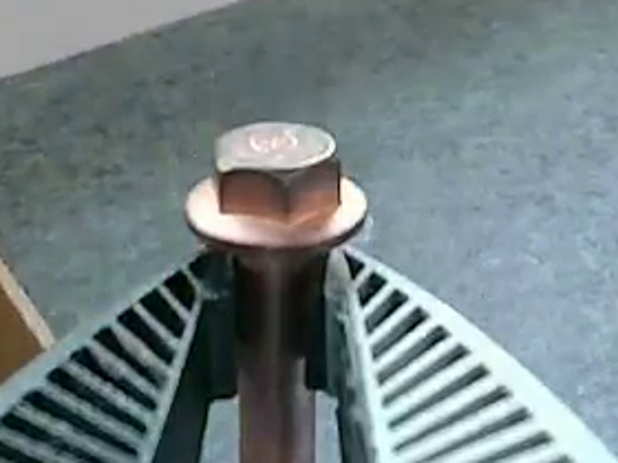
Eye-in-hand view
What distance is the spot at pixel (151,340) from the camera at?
111 millimeters
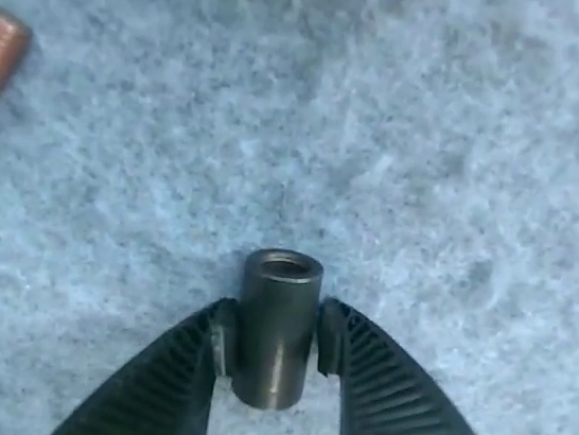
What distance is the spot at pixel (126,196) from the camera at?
114 millimeters
